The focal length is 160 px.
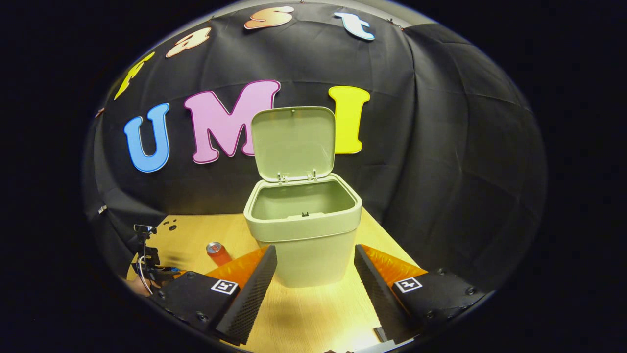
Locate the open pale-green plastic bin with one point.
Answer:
(306, 230)

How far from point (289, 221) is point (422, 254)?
0.808 metres

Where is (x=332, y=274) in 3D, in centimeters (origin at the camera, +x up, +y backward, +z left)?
(-24.9, -30.9, -4.4)

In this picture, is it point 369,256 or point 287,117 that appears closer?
point 369,256

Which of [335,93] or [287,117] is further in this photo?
[335,93]

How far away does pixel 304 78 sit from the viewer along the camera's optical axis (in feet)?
1.380

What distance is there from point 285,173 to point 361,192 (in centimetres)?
47.2

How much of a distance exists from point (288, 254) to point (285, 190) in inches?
8.17

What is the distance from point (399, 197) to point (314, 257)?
2.120ft

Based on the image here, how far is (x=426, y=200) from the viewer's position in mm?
583

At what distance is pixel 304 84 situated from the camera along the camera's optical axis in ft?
1.420

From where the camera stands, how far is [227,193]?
597 mm

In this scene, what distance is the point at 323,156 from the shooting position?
380 mm

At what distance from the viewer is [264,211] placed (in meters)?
0.394

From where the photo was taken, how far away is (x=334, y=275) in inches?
12.39

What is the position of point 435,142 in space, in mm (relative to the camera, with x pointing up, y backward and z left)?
(187, -491, -512)

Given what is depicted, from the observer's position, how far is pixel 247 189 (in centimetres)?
60.6

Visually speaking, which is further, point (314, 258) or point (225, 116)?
point (225, 116)
